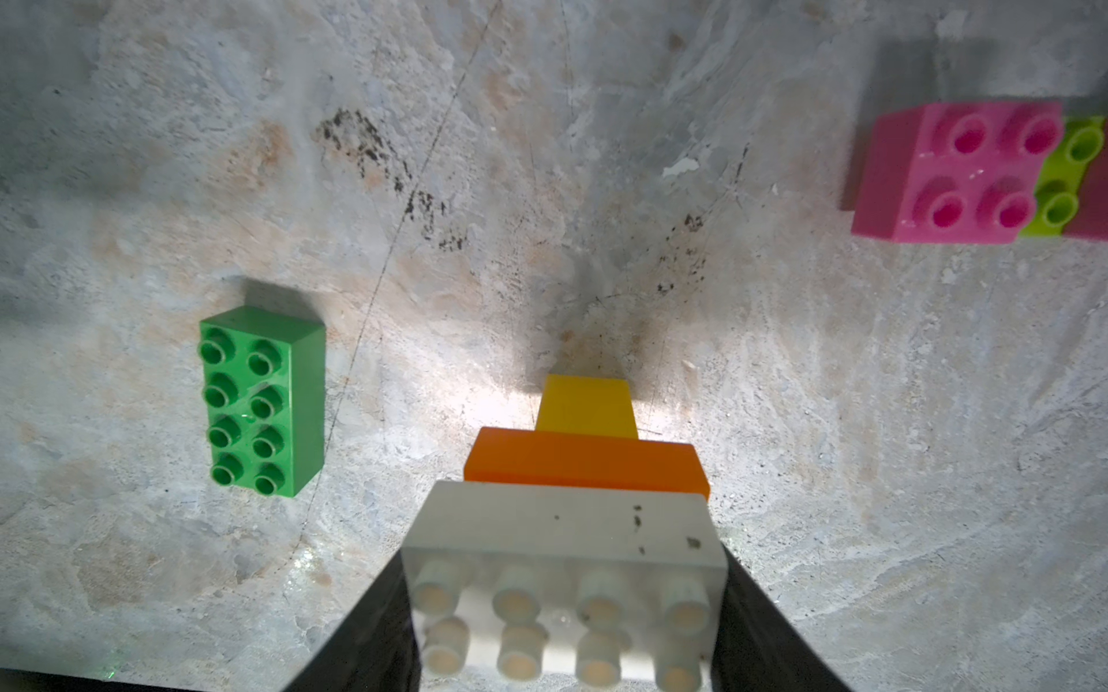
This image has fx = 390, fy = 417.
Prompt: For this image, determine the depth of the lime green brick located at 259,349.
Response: ~132 mm

